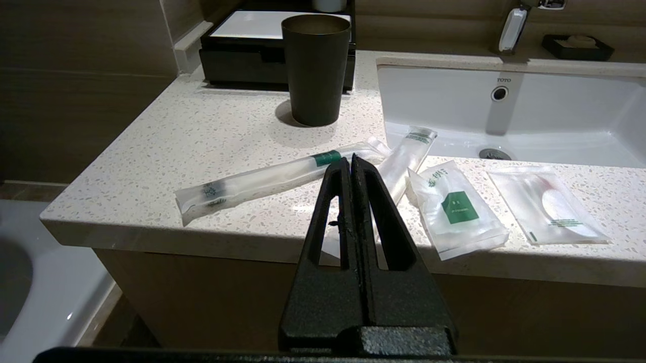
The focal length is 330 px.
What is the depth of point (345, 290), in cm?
8.0
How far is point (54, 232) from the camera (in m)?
0.304
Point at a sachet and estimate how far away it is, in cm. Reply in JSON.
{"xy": [457, 208], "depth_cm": 28.6}
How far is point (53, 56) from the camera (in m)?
0.511
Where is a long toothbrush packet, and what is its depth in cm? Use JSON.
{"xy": [274, 183], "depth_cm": 32.2}
